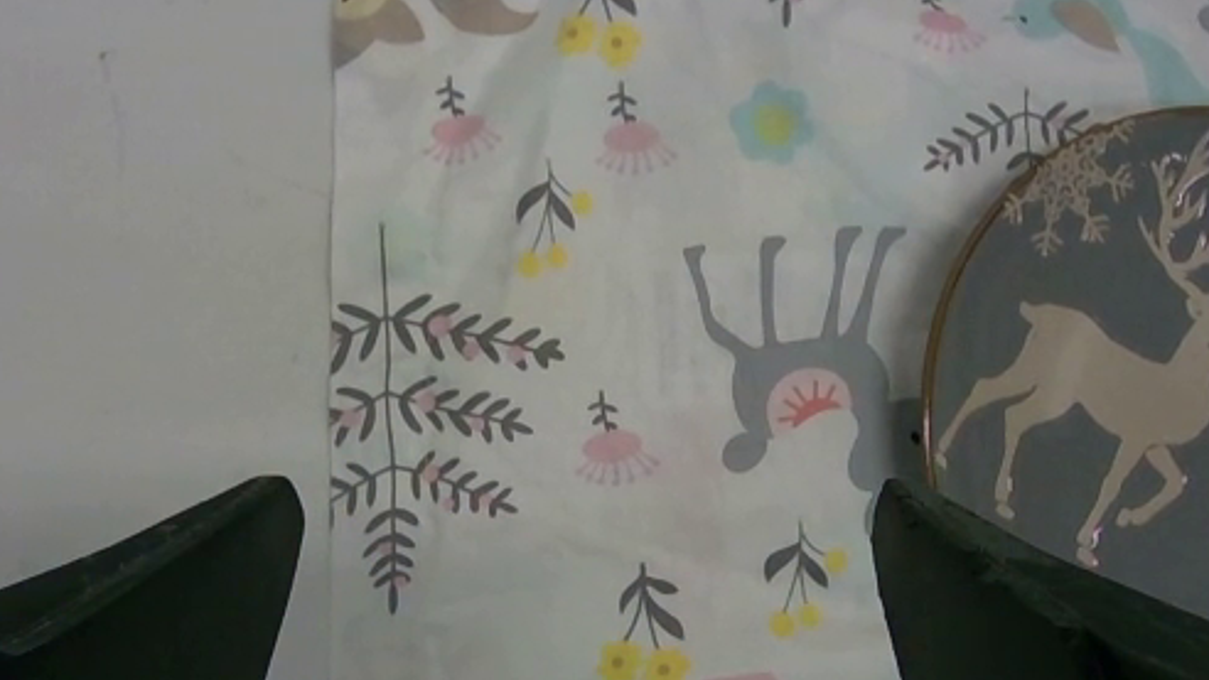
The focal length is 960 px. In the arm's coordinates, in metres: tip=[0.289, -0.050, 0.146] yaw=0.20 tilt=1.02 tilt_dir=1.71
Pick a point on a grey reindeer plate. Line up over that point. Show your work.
Grey reindeer plate: pixel (1161, 386)
Where the gripper would land: (558, 510)
Error right in the image ≈ 0.195 m
Error up in the image ≈ 0.039 m
Image right, in the arm's axes = (cos(yaw), sin(yaw)) = (cos(0.20), sin(0.20)) = (0.980, 0.199)
Image up, in the arm's axes = (-sin(yaw), cos(yaw)) = (-0.199, 0.980)
Move = error right × image right + error up × image up = 0.195 × (0.980, 0.199) + 0.039 × (-0.199, 0.980) = (0.183, 0.077) m
Goal = tip + move = (0.289, -0.050) + (0.183, 0.077) = (0.472, 0.027) m
Length of the move = √(0.183² + 0.077²) = 0.199 m
Lined up before moving (within 0.02 m)? 0.199 ≥ 0.02, so no
